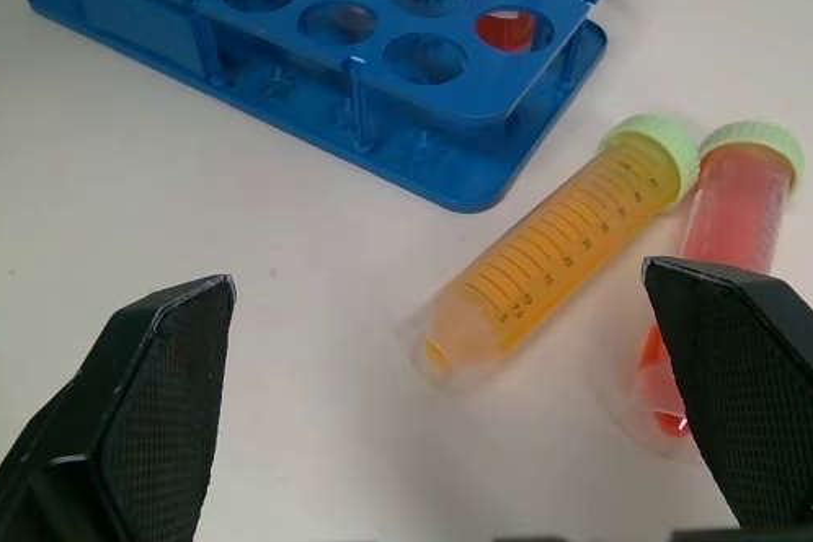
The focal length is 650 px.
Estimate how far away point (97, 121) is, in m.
0.259
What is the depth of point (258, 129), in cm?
26.1
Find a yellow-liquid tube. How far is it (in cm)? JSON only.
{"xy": [510, 289], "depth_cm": 19.9}
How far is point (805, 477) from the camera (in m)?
0.065
